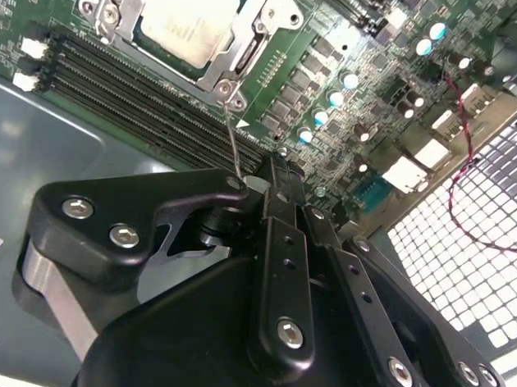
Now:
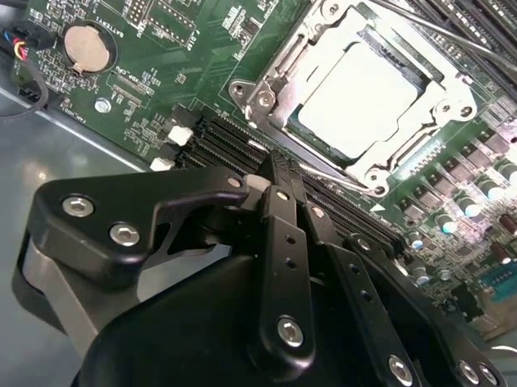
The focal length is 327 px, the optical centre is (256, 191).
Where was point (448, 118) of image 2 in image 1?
[277, 25]
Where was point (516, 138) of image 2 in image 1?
[346, 45]
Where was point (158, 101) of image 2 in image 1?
[18, 22]
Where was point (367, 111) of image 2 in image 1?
[200, 19]
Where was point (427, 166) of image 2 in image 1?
[275, 78]
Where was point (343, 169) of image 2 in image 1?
[195, 82]
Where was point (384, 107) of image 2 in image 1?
[215, 16]
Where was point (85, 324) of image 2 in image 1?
on the gripper
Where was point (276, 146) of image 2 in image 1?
[135, 63]
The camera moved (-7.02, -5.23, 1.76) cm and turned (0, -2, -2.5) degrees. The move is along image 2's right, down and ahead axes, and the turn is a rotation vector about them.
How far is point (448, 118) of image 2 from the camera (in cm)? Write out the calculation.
In image 1: (277, 25)
Lens distortion: small
Without the rotation = (277, 25) rotated by (0, 2, 2.5) degrees = (296, 26)
Parallax in x = 296 − 448 = -152 px
Pixels from centre = 296 − 256 = 40 px
Depth = (focal length × move right − pixels from centre × move ahead) / parallax = (327 × (-7.02) − 40 × 1.76) / (-152) = (-2295.54 − 70.4) / (-152) = -2365.94 / (-152) = 15.6 cm
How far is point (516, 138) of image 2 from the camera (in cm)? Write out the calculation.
In image 1: (346, 45)
Lens distortion: small
Without the rotation = (346, 45) rotated by (0, 2, 2.5) degrees = (365, 48)
Parallax in x = 365 − 516 = -151 px
Pixels from centre = 365 − 256 = 109 px
Depth = (focal length × move right − pixels from centre × move ahead) / parallax = (327 × (-7.02) − 109 × 1.76) / (-151) = (-2295.54 − 191.84) / (-151) = -2487.38 / (-151) = 16.5 cm
